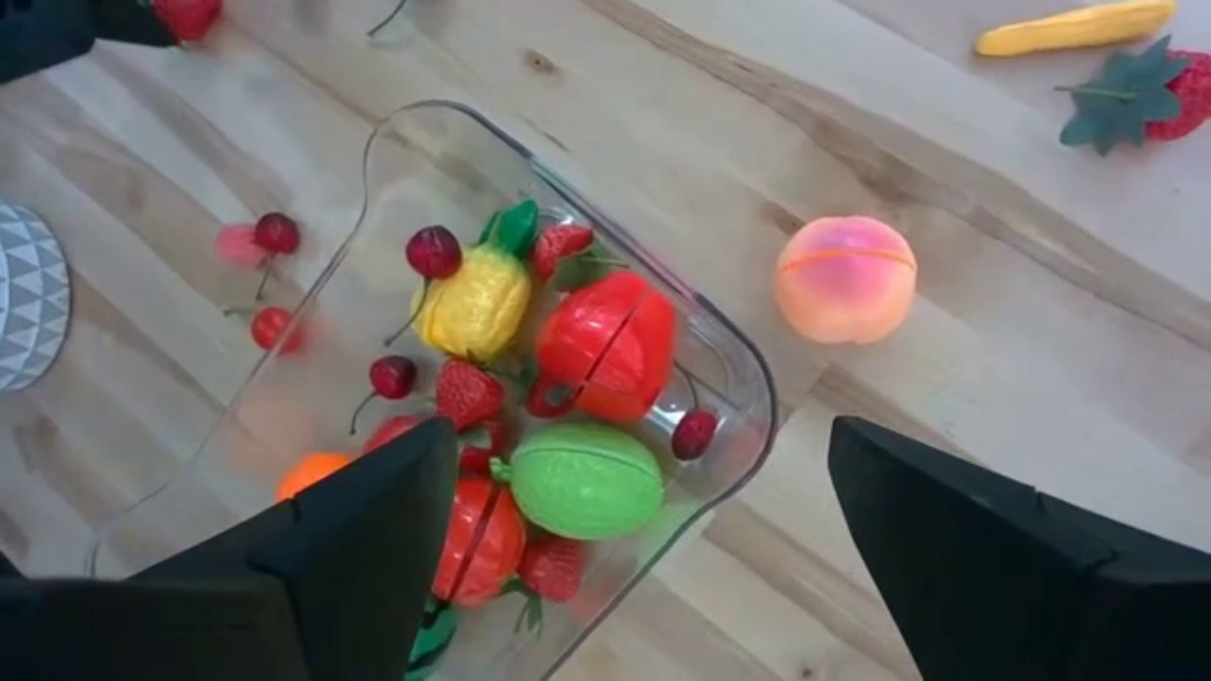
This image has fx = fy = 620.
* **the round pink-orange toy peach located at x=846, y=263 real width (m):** 0.052
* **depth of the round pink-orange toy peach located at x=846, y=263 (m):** 0.233
